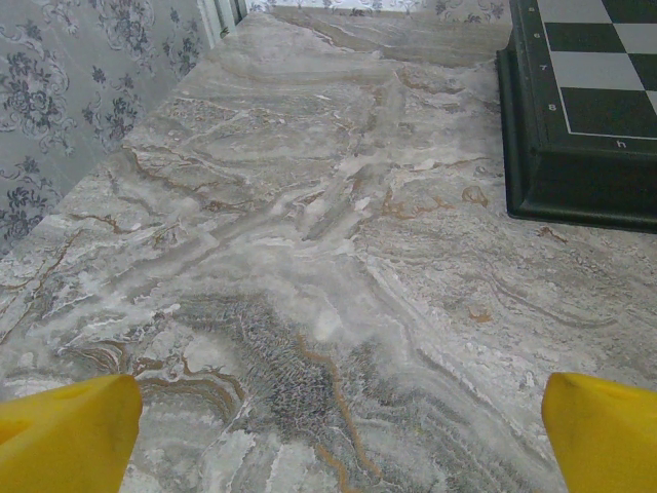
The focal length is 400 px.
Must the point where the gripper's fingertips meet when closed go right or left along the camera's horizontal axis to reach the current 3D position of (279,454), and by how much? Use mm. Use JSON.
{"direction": "left", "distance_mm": 21}

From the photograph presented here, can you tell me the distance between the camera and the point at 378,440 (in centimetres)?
14.4

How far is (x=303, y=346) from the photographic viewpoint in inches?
6.68

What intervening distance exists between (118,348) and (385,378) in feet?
0.380

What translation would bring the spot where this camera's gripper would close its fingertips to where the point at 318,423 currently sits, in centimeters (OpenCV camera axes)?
(-0.7, 3.1, 5.6)

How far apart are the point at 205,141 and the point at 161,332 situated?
0.142 metres

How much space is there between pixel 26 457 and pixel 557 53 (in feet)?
0.927

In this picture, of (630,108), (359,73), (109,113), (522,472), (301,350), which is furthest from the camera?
(109,113)

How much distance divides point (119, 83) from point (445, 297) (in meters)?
0.325

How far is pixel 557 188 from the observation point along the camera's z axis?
0.630ft

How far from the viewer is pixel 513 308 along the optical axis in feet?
0.570

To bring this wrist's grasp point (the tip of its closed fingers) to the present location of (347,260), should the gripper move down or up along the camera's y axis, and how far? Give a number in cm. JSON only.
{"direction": "up", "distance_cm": 2.9}

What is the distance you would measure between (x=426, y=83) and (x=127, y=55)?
25.5 centimetres

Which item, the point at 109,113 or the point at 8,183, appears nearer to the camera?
the point at 8,183

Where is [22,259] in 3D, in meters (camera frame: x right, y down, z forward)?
(-0.166, 0.007, 0.212)

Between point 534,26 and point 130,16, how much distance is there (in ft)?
1.041

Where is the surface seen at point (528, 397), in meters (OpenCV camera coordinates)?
(0.073, 0.057, 0.150)

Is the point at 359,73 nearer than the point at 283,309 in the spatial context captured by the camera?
No

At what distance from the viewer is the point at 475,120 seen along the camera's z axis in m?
0.262

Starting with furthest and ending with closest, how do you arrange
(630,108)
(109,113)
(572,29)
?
(109,113) > (572,29) > (630,108)

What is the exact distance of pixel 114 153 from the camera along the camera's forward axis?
0.267 meters

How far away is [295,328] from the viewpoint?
17.5cm

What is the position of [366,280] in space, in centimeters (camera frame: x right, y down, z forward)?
(1.6, 1.6, 18.9)

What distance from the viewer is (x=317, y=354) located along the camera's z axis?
6.57 inches

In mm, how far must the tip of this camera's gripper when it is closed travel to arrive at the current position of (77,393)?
55

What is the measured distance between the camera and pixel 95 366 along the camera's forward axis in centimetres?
17.0

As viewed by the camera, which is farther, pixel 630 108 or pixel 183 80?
pixel 183 80
